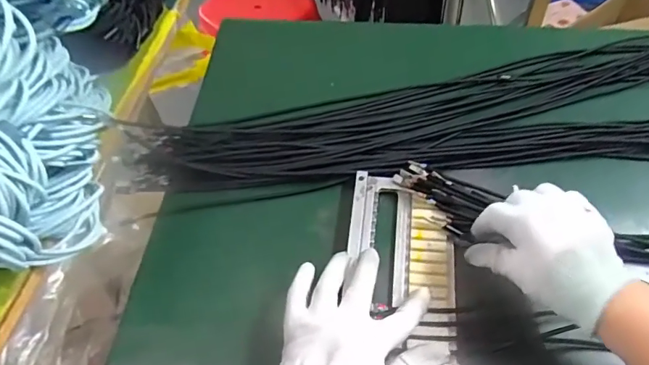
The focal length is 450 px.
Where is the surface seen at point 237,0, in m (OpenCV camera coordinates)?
(-0.225, -0.490, 1.318)

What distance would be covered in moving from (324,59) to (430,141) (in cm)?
34.8

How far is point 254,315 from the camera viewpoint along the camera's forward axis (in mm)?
395

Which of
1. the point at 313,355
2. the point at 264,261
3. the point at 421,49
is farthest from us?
the point at 421,49

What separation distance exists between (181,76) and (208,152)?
326 mm

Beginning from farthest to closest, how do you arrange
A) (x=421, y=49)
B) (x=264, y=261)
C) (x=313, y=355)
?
(x=421, y=49) → (x=264, y=261) → (x=313, y=355)

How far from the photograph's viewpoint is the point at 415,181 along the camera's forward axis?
1.450 feet

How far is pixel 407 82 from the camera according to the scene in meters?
0.752

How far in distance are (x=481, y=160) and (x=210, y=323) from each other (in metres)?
0.321

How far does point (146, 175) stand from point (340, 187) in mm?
200

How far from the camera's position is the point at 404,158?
0.479 m

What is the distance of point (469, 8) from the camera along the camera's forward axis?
2.144 meters

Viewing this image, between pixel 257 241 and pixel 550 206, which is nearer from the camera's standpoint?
pixel 550 206

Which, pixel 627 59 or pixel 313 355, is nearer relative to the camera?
pixel 313 355

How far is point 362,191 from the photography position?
0.445 m

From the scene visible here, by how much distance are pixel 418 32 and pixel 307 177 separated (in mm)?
371

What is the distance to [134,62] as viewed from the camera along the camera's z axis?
22.84 inches

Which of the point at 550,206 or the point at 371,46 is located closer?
the point at 550,206

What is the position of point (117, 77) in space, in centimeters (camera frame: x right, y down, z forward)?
(-22.8, -11.6, 55.8)

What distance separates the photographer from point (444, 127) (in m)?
0.508

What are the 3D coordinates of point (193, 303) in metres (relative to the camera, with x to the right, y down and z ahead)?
(-0.111, 0.107, 0.401)

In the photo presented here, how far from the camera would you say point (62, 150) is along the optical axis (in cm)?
43.0

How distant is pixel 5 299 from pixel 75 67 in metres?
0.238
